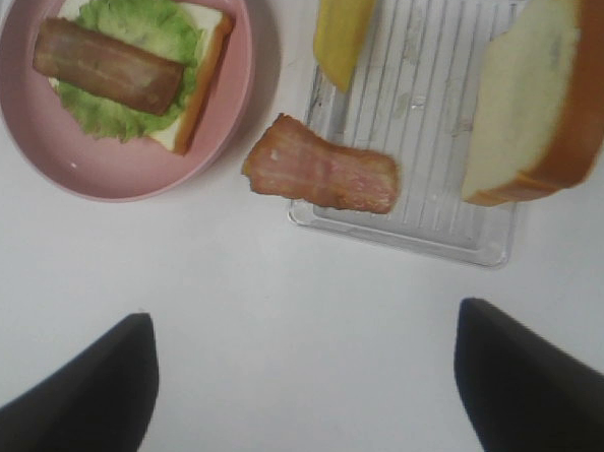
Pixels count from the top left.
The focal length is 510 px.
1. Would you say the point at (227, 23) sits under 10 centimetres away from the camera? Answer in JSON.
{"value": false}
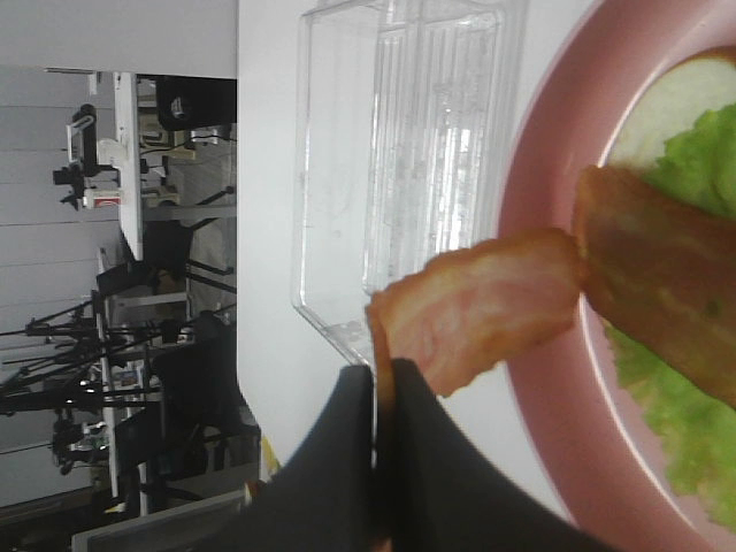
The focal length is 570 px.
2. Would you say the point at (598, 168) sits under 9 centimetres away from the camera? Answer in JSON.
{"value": false}
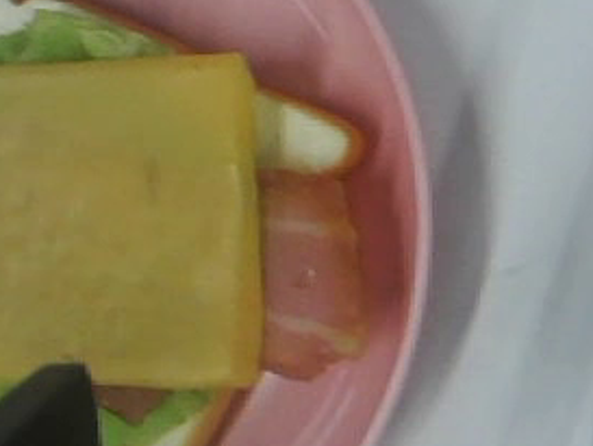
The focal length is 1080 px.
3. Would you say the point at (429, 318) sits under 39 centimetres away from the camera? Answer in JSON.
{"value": true}
